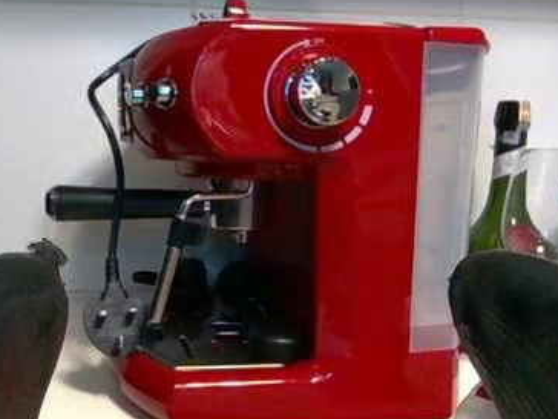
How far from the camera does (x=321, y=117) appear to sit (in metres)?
0.404

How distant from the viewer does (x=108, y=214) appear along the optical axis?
473 mm

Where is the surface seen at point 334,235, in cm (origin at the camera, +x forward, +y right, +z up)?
(42.7, 3.7, -1.8)

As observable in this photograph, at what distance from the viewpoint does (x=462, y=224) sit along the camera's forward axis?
465mm

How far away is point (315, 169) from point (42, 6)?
33.6 cm

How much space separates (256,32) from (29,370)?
344 mm

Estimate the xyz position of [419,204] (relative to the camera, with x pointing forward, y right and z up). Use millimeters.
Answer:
(440, 95, 3)

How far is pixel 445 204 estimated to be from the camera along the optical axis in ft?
1.480

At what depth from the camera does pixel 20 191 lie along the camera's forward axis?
22.99 inches

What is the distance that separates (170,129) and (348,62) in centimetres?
12.4

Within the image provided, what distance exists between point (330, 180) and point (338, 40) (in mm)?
91

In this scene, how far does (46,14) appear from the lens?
57.8 centimetres

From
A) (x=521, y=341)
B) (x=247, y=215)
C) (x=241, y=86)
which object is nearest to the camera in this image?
(x=521, y=341)

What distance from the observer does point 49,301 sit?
89 mm

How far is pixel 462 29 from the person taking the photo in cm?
43.8

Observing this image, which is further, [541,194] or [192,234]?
[541,194]

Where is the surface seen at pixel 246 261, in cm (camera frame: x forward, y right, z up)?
(58.1, -3.2, -4.9)

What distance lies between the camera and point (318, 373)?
0.431 meters

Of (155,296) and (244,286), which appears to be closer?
(155,296)

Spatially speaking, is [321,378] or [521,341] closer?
[521,341]

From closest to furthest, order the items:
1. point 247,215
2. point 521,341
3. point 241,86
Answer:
point 521,341
point 241,86
point 247,215

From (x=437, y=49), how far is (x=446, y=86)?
0.026m

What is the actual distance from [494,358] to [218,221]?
16.24 inches
